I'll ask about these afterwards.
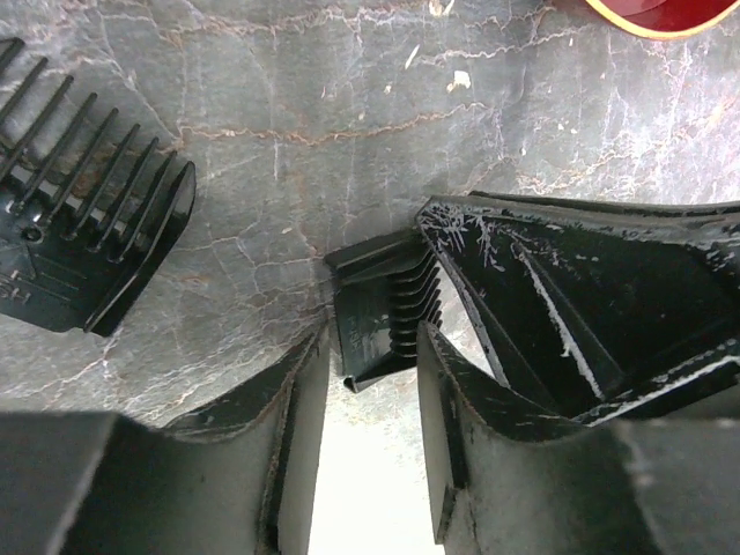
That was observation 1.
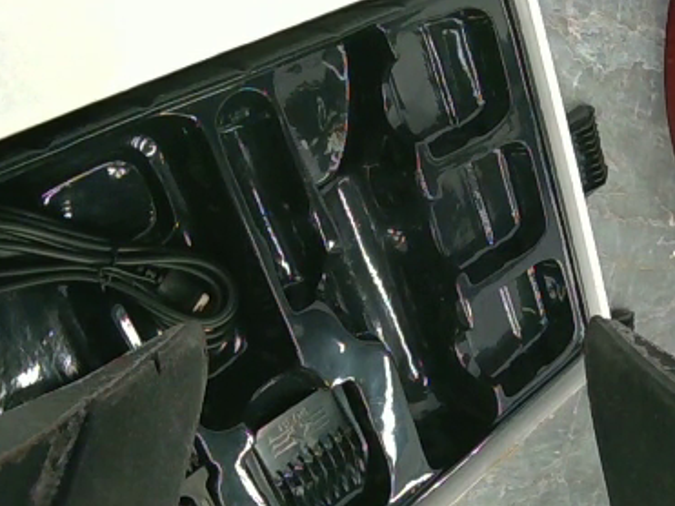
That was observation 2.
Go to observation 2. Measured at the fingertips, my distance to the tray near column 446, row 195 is 16.7 cm.
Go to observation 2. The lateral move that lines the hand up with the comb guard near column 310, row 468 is 3.4 cm to the left.
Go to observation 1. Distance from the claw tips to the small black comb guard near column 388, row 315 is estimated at 1.5 cm.
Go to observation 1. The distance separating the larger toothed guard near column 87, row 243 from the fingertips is 8.5 cm.
